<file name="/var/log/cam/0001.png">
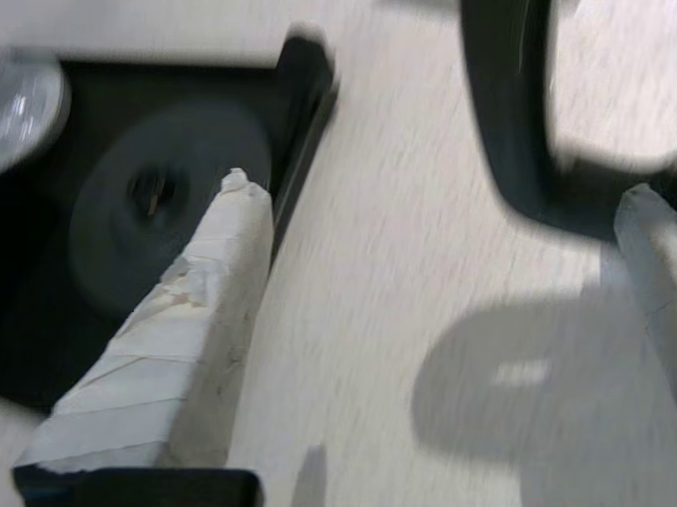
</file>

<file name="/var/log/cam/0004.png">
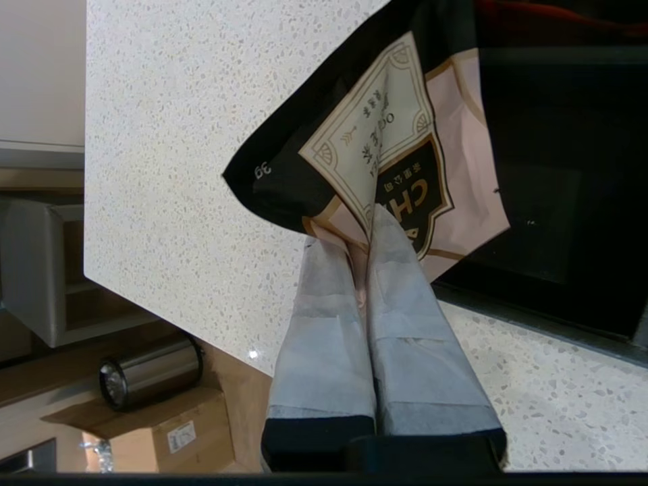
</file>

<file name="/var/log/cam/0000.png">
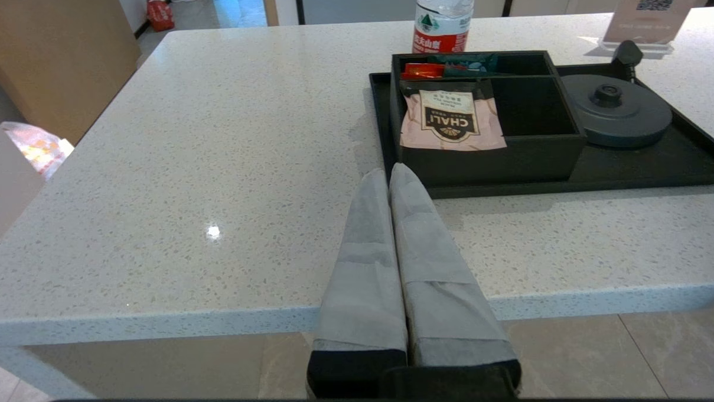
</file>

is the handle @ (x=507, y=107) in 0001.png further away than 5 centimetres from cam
Yes
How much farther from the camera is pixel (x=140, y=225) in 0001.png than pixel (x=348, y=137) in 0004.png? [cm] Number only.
21.6
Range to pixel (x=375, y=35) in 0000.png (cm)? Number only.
66.2
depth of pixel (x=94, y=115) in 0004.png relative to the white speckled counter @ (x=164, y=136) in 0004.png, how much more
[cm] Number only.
6.2
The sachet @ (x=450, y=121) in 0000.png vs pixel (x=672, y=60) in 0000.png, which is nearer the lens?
sachet @ (x=450, y=121) in 0000.png
